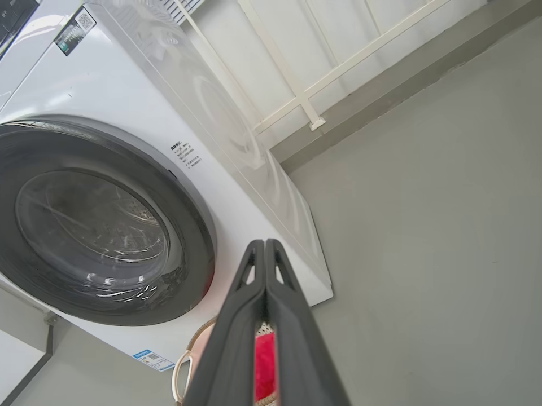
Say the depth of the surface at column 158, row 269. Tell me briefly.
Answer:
It's 615 mm away.
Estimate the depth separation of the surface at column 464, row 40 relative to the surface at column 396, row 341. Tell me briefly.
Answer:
My estimate is 626 mm.
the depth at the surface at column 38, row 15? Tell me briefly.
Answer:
About 353 mm from the camera.
